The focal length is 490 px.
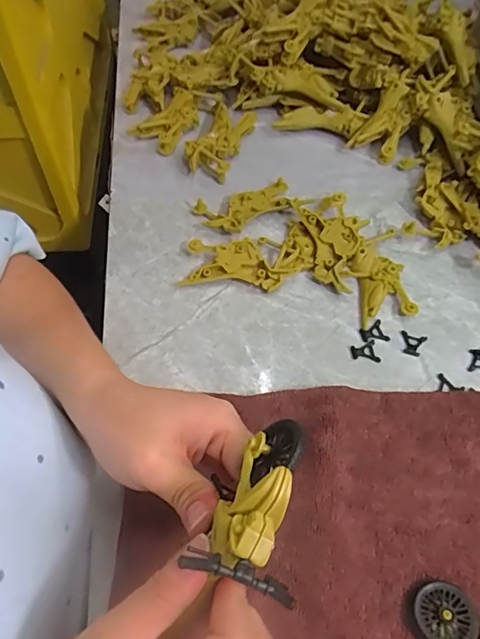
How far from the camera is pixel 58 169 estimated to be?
0.497 meters

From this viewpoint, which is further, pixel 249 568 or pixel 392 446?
pixel 392 446

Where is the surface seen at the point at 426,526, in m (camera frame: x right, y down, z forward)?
(0.123, 0.139, 0.327)

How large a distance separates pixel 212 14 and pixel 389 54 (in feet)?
0.841

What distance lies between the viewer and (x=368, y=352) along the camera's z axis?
16.13 inches

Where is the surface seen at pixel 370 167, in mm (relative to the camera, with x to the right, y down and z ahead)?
(135, -157, 545)

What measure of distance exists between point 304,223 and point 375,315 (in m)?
0.112

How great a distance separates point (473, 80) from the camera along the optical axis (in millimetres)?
545

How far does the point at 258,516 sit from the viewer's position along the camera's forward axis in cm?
19.3

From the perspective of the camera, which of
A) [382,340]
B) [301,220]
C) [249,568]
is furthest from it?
[301,220]

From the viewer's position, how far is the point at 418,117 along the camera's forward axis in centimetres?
53.8

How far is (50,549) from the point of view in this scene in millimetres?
243

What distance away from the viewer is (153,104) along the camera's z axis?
0.574 metres

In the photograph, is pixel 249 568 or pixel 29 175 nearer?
pixel 249 568

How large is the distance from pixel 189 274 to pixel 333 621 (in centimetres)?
29.0

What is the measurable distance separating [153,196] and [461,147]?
0.302 metres

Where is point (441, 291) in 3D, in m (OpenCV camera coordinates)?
(0.174, -0.022, 0.447)

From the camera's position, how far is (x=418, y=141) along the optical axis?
0.553 m

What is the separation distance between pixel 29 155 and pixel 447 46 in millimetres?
449

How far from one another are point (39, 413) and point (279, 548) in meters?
0.176

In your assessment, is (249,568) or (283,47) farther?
(283,47)

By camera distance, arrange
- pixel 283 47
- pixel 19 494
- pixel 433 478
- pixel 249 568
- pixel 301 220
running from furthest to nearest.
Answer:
pixel 283 47
pixel 301 220
pixel 433 478
pixel 19 494
pixel 249 568

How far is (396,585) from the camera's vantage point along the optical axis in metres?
0.305
